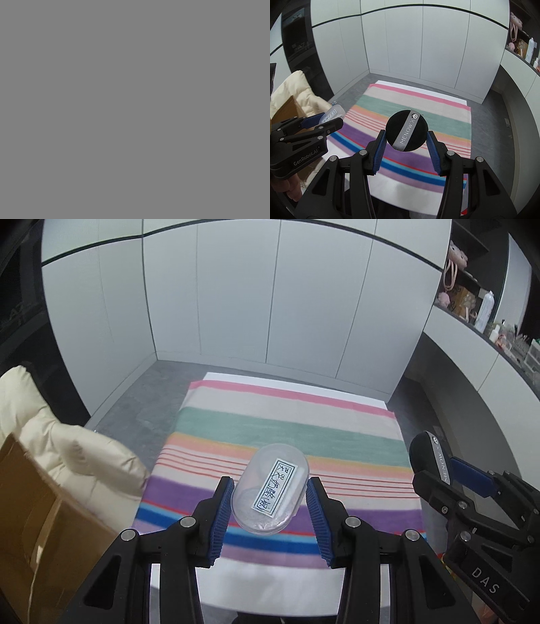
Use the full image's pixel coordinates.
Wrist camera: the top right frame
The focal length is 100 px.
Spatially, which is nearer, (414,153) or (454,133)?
(414,153)

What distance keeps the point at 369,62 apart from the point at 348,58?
1.369 ft

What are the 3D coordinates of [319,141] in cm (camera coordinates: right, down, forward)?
(-8.6, 3.6, 7.2)

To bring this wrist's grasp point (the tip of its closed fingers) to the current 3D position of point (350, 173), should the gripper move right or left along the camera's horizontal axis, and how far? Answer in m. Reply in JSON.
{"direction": "left", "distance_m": 0.036}

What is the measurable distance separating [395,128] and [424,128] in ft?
0.11

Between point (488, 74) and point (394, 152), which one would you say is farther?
point (488, 74)

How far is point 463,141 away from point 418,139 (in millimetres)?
330

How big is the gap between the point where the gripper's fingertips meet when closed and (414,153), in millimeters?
232

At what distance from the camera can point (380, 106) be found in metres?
0.48

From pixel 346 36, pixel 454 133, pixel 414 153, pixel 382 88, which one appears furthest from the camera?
pixel 346 36

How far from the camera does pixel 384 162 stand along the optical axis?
30.0cm

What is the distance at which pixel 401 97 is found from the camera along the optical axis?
522 millimetres

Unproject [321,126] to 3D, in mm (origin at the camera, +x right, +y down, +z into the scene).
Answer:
(-110, 27, 101)

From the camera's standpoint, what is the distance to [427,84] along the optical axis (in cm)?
134.0

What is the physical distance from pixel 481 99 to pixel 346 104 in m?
1.72

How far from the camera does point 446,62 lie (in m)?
1.02

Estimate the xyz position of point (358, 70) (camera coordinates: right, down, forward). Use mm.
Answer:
(-721, -550, 1438)

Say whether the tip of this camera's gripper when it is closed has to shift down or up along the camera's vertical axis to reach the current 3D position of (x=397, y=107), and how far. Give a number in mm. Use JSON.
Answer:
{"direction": "up", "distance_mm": 33}

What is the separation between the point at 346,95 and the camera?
127.0 centimetres

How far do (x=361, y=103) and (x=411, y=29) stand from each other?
0.98 m

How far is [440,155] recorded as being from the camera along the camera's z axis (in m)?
0.07

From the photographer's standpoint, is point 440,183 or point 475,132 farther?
point 475,132

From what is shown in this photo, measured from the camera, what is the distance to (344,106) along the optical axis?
1.13 metres

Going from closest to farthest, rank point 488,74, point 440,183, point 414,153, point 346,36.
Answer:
point 440,183, point 414,153, point 488,74, point 346,36

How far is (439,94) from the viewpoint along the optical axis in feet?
1.75

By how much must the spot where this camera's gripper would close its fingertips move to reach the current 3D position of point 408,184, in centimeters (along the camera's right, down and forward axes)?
(0.9, 20.1, 12.0)

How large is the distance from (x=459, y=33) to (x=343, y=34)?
1.34 meters
